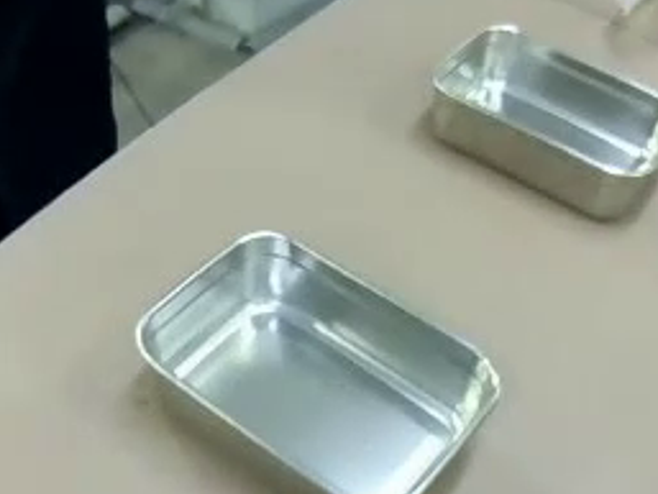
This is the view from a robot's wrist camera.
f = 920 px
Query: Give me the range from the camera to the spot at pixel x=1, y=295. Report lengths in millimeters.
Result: 591
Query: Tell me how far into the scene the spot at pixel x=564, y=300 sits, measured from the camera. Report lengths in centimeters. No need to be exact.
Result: 64
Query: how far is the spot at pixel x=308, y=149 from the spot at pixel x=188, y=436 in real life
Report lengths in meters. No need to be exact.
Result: 0.28
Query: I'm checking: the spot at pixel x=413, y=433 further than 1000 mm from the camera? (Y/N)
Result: N.
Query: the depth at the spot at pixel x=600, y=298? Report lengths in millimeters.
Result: 644
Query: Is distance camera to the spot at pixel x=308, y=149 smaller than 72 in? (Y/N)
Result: Y.
